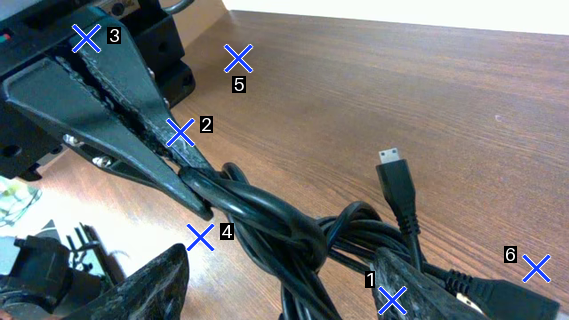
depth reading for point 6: 297 mm
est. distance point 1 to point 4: 443 mm
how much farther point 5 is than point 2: 686 mm
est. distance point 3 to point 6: 418 mm
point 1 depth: 79 mm
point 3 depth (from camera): 104 mm
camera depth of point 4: 479 mm
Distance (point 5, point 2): 741 mm
